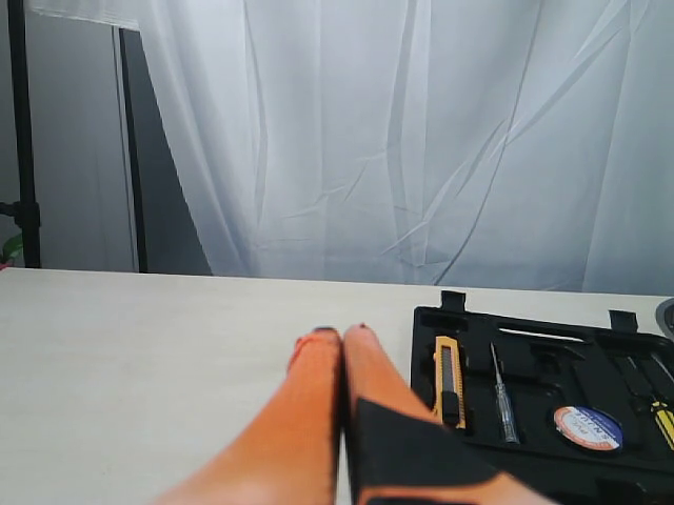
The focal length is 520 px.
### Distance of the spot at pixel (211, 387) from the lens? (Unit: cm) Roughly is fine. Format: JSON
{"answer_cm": 46}

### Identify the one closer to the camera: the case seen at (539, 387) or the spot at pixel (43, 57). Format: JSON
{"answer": "case seen at (539, 387)"}

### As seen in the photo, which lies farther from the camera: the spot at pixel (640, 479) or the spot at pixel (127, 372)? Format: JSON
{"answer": "spot at pixel (127, 372)"}

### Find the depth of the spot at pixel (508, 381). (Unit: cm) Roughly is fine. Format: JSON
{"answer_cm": 44}

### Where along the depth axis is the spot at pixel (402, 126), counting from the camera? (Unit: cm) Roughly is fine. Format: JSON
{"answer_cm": 66}

